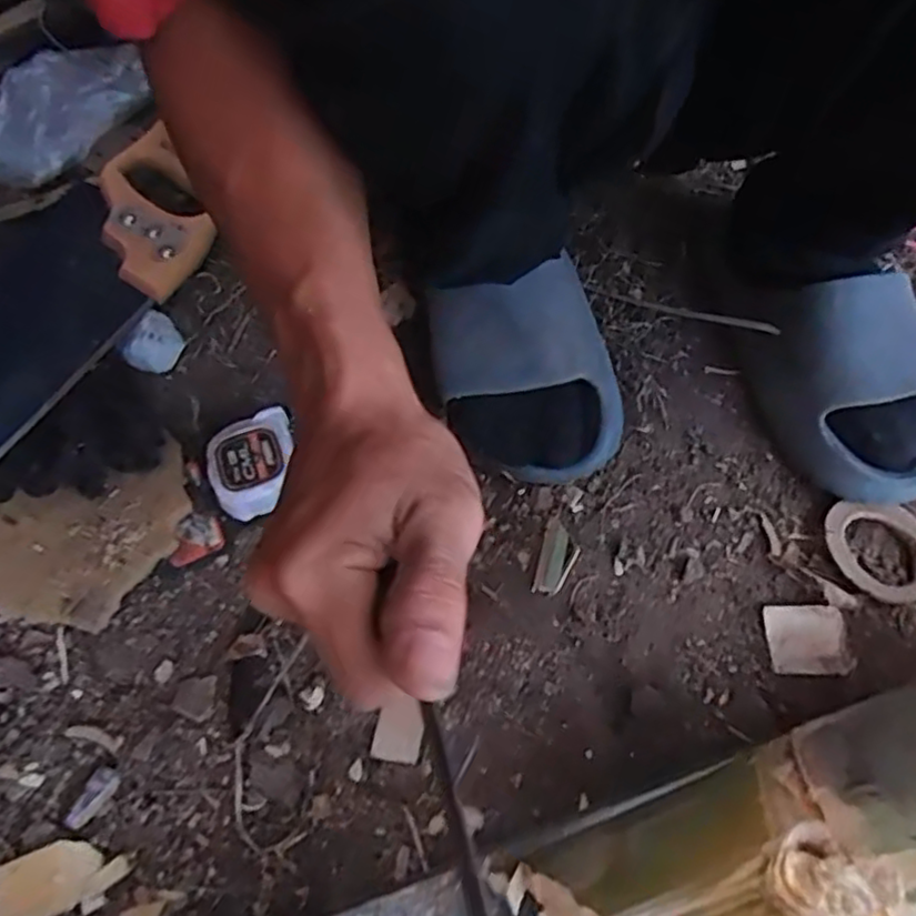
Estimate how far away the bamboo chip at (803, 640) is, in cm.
43.0
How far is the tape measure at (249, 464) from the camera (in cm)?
48.3
